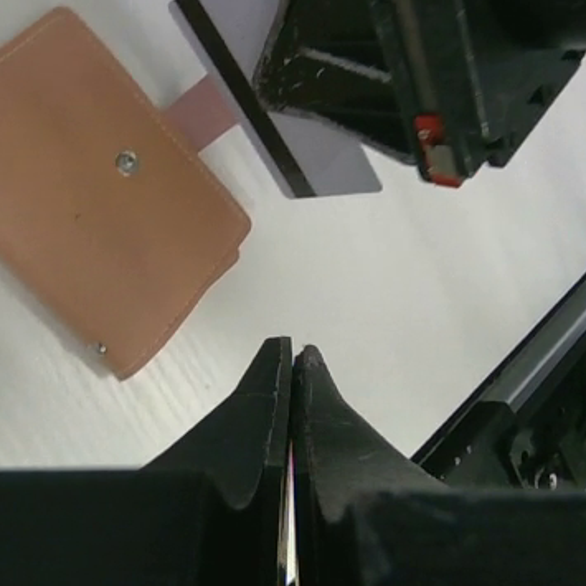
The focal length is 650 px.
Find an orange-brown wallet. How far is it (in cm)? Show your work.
Position in the image: (48, 149)
Endpoints: (4, 262), (159, 113)
Size in the image = √((159 - 4)² + (262 - 113)²) = 215 px
Actual size ≈ 7.5 cm
Distance = focal length × actual size / size in the image = 650 × 7.5 / 215 = 22.7 cm
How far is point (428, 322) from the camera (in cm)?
32.9
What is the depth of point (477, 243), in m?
0.353
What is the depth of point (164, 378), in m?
0.244
